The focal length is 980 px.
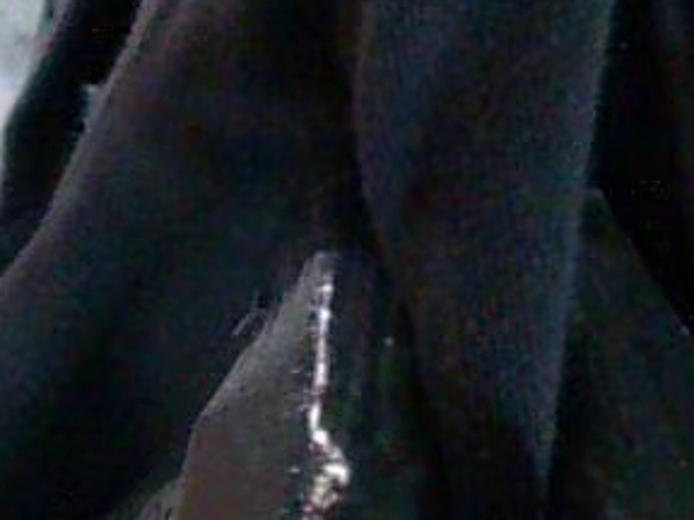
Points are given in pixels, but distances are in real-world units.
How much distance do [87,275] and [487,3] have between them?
0.079 m

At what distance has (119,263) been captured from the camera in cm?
12.3

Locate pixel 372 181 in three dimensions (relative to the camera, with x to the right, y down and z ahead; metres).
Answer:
(0.002, -0.005, 0.067)

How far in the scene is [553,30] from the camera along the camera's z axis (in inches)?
2.38

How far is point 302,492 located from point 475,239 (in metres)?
0.018

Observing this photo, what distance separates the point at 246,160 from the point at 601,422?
2.25 inches

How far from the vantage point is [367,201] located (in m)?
0.068

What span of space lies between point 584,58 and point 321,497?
1.21 inches

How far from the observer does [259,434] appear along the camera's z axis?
6.4 cm

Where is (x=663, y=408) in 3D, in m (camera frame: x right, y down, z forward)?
(0.020, 0.009, 0.061)

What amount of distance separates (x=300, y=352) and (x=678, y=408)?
0.078 ft

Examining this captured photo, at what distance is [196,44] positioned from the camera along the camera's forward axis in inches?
4.06

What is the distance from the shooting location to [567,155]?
60 mm

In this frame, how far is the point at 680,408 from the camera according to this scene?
62 millimetres

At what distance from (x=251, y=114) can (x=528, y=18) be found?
0.048 metres

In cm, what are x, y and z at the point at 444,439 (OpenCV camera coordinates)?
(0.6, 1.1, 6.3)

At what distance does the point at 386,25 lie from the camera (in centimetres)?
6.6

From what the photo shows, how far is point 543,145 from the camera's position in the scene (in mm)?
60
